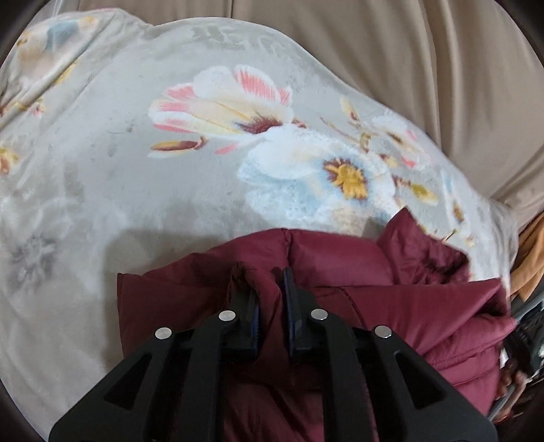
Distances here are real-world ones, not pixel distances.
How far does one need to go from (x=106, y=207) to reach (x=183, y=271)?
3.46 inches

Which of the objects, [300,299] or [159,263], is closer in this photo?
[300,299]

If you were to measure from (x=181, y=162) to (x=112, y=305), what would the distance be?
0.14 metres

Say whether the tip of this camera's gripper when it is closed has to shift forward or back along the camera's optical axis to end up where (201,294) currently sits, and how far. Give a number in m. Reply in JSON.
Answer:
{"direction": "back", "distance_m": 0.027}

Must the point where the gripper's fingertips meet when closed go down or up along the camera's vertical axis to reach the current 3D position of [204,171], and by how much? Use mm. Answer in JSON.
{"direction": "up", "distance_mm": 80}

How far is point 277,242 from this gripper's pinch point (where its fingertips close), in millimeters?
23

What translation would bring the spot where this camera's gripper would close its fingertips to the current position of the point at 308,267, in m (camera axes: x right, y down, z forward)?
(0.026, -0.003, 0.010)

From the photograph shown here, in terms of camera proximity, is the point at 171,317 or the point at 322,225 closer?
the point at 171,317

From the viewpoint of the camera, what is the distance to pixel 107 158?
0.15m

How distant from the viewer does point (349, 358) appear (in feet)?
0.17

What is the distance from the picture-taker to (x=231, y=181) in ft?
0.60

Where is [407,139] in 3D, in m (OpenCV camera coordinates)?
(0.280, -0.168, 0.339)

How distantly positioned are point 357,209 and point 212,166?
164 mm

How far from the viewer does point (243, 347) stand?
0.208 ft

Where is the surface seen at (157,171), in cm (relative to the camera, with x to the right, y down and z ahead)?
(-10.2, -4.5, 16.2)

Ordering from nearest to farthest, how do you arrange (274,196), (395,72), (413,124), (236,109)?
(274,196), (236,109), (395,72), (413,124)

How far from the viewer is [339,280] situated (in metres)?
0.14

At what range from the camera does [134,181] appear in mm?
148

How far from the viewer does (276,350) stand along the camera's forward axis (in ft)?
0.23

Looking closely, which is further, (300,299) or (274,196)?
(274,196)

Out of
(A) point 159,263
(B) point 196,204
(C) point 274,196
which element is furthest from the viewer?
(C) point 274,196

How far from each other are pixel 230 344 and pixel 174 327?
42 millimetres

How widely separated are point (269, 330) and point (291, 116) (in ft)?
0.86

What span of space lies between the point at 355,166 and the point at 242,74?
208 millimetres

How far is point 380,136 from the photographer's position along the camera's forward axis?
1.000 feet

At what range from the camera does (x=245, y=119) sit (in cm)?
22.5

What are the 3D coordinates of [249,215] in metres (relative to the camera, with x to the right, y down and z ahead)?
(-0.018, -0.005, 0.173)
